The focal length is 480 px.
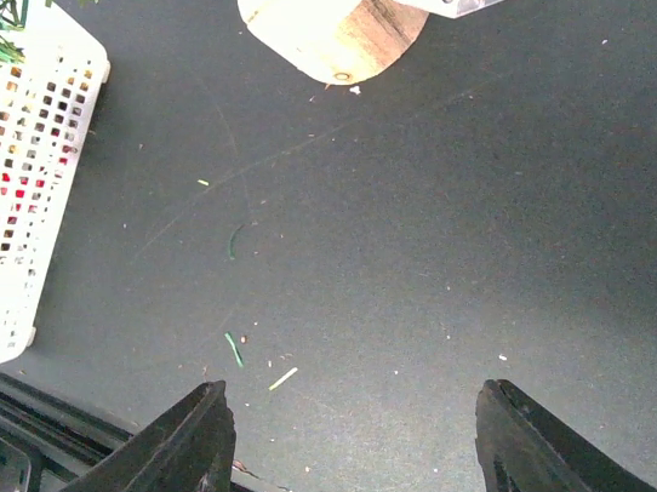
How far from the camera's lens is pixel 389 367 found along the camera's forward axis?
0.772 ft

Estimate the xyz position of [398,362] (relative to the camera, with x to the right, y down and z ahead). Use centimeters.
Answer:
(3.4, 5.7, 23.3)

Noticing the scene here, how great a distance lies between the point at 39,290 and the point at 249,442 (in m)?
0.244

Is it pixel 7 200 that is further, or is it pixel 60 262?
pixel 60 262

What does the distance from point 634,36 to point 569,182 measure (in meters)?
0.066

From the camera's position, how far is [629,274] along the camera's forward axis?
0.184 meters

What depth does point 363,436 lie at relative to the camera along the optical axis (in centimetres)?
23.9

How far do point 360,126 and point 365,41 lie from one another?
4.5 cm

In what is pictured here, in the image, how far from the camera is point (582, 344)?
19.0 centimetres

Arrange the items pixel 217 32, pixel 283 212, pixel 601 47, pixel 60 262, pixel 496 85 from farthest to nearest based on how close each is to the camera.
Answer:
pixel 60 262, pixel 217 32, pixel 283 212, pixel 496 85, pixel 601 47

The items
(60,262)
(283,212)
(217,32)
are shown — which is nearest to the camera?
(283,212)

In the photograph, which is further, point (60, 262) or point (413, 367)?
point (60, 262)

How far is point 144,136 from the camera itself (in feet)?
1.205

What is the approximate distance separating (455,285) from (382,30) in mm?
129

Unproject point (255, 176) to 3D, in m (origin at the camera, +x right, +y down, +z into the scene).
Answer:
(-0.046, -0.044, 0.299)

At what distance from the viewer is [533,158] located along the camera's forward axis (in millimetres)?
209

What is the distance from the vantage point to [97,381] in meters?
0.364

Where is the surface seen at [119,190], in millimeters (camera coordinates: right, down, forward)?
(-165, -44, 377)

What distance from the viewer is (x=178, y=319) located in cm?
32.3

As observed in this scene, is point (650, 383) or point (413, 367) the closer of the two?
point (650, 383)

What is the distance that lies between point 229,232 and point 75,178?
0.195 m

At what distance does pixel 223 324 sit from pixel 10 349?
8.70 inches

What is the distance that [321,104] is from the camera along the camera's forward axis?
0.278 m
